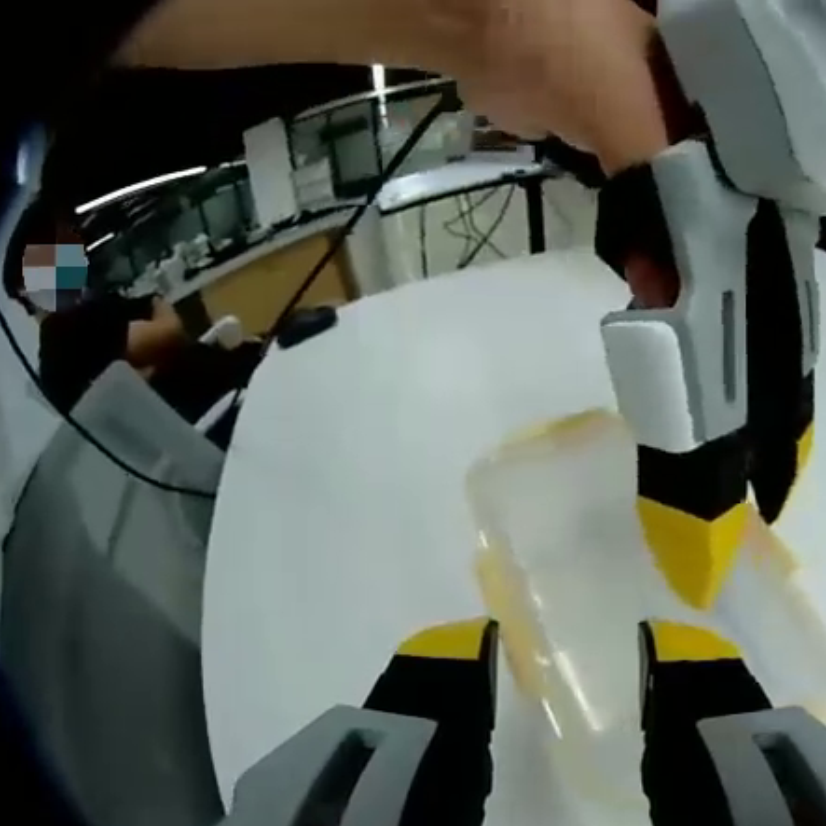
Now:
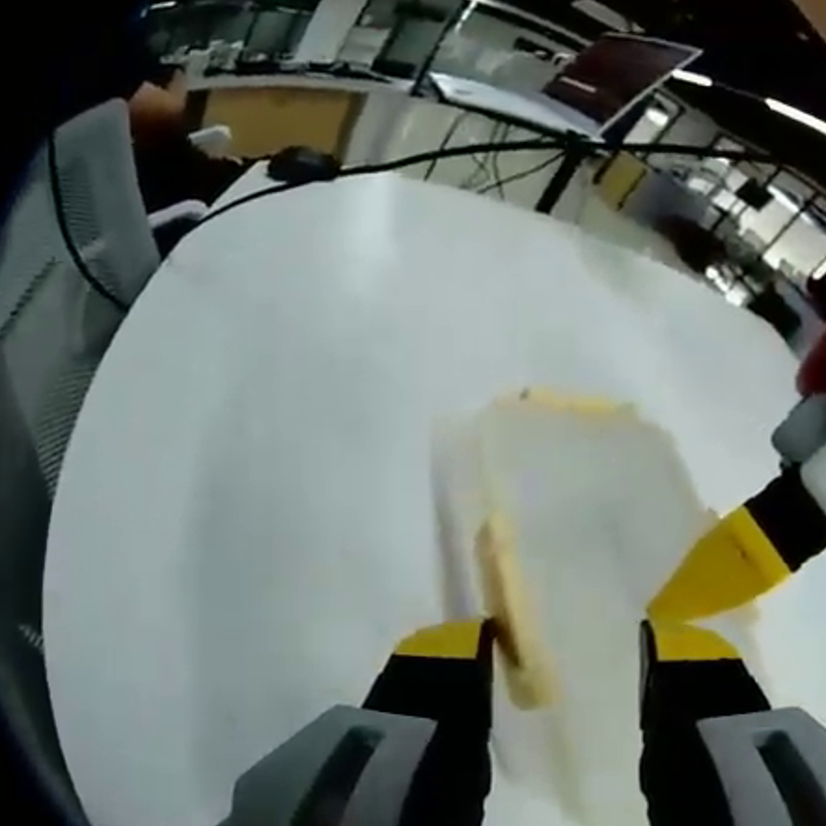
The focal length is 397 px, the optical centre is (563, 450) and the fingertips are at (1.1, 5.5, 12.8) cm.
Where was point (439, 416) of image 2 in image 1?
[454, 485]
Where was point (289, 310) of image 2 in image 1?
[329, 450]
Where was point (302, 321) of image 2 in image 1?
[341, 455]
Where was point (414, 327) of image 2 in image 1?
[426, 421]
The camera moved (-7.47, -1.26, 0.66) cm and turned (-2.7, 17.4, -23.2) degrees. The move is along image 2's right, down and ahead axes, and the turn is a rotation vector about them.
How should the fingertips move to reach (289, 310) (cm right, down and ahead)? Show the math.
Same point in image 1: (329, 450)
Lens distortion: too large to triangulate
Estimated depth ≈ 21.0 cm
Right of the camera ≈ -18.6 cm
Down from the camera ≈ -9.5 cm
From the fingertips = (right, down, depth) - fingertips = (-18.6, -9.5, 21.0) - (1.1, 5.5, 12.8) = (-19.7, -15.0, 8.2) cm
Is that point where the fingertips would close? no
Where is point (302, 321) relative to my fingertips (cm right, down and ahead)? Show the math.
Same point in image 1: (341, 455)
Lens distortion: too large to triangulate
Estimated depth ≈ 21.1 cm
Right of the camera ≈ -17.3 cm
Down from the camera ≈ -8.5 cm
From the fingertips = (right, down, depth) - fingertips = (-17.3, -8.5, 21.1) - (1.1, 5.5, 12.8) = (-18.4, -14.0, 8.3) cm
Is that point where the fingertips would close? no
